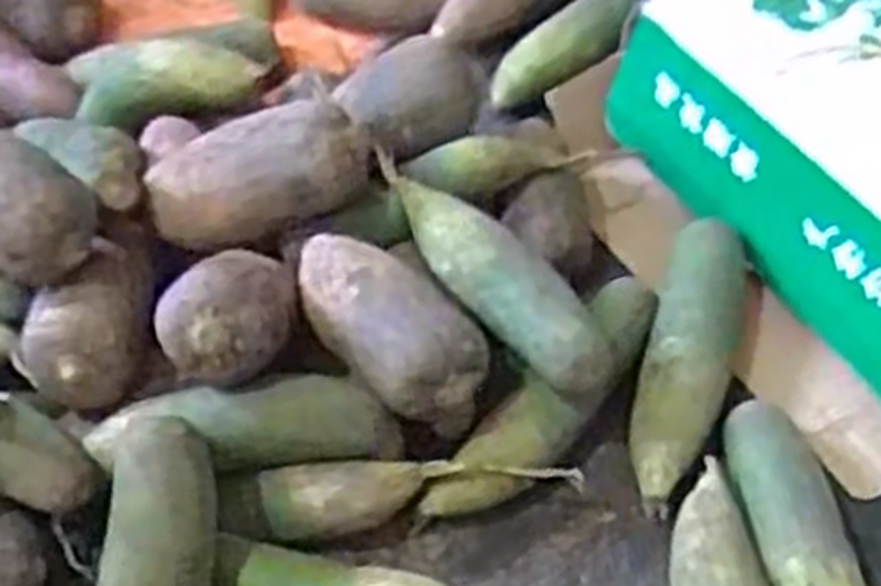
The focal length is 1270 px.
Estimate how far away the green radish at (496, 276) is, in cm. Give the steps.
Endpoints: (379, 159), (606, 386)
Real size ≈ 20.3 cm
Size in the image = √((606 - 379)² + (386 - 159)²) = 321 px
Distance from the camera = focal length × real size / size in the image = 1270 × 20.3 / 321 = 80.3 cm
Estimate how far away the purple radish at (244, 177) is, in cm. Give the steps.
Endpoints: (152, 224), (362, 132)
Real size ≈ 14.9 cm
Size in the image = √((362 - 152)² + (224 - 132)²) = 229 px
Distance from the camera = focal length × real size / size in the image = 1270 × 14.9 / 229 = 82.6 cm
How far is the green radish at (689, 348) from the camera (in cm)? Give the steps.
Endpoints: (722, 223), (653, 513)
Real size ≈ 19.2 cm
Size in the image = √((722 - 653)² + (513 - 223)²) = 298 px
Distance from the camera = focal length × real size / size in the image = 1270 × 19.2 / 298 = 81.8 cm
